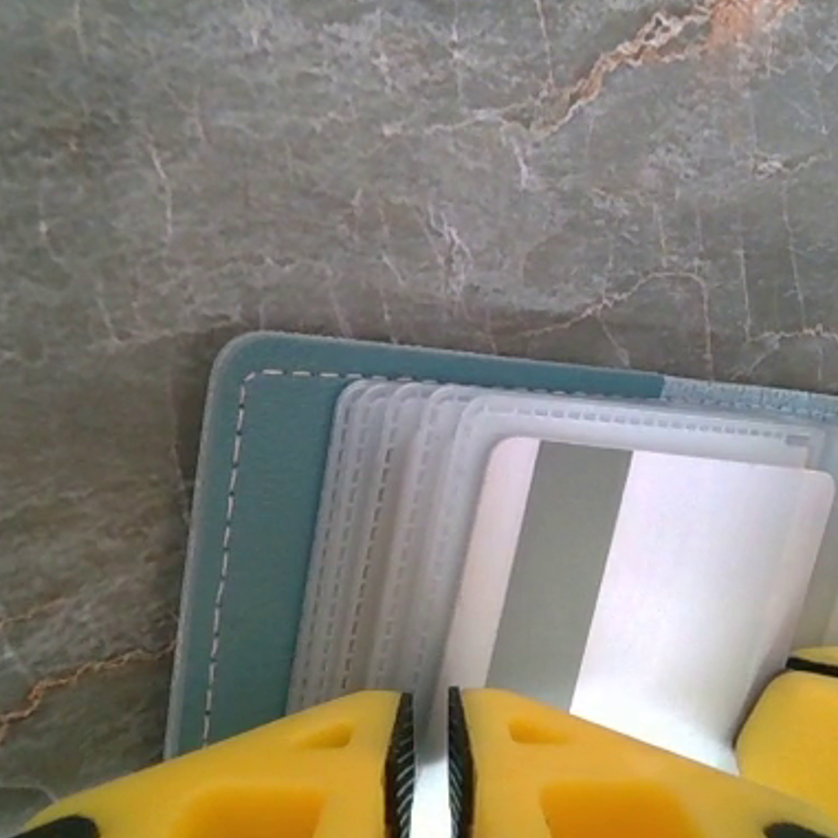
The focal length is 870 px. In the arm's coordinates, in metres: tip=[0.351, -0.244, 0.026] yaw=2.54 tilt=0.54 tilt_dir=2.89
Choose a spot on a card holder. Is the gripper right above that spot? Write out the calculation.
Card holder: pixel (265, 517)
Where the gripper would land: (414, 712)
Offset right in the picture ≈ -0.014 m
Offset up in the picture ≈ 0.023 m
Picture right, in the arm's axes = (cos(yaw), sin(yaw)) = (cos(2.54), sin(2.54)) = (-0.824, 0.566)
Picture up, in the arm's axes = (-sin(yaw), cos(yaw)) = (-0.566, -0.824)
Move = offset right · picture right + offset up · picture up = -0.014 · (-0.824, 0.566) + 0.023 · (-0.566, -0.824) = (-0.001, -0.027) m
New position = tip + move = (0.351, -0.244) + (-0.001, -0.027) = (0.350, -0.271) m
Length of the move = √((-0.001)² + (-0.027)²) = 0.027 m
Lined up (within 0.02 m)? 0.027 ≥ 0.02, so no
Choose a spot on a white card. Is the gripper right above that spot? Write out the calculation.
White card: pixel (671, 583)
Where the gripper would land: (414, 712)
Offset right in the picture ≈ 0.035 m
Offset up in the picture ≈ 0.007 m
Picture right, in the arm's axes = (cos(yaw), sin(yaw)) = (cos(2.54), sin(2.54)) = (-0.824, 0.566)
Picture up, in the arm's axes = (-sin(yaw), cos(yaw)) = (-0.566, -0.824)
Move = offset right · picture right + offset up · picture up = 0.035 · (-0.824, 0.566) + 0.007 · (-0.566, -0.824) = (-0.033, 0.014) m
New position = tip + move = (0.351, -0.244) + (-0.033, 0.014) = (0.318, -0.230) m
Length of the move = √((-0.033)² + 0.014²) = 0.036 m
Lined up (within 0.02 m)? 0.036 ≥ 0.02, so no
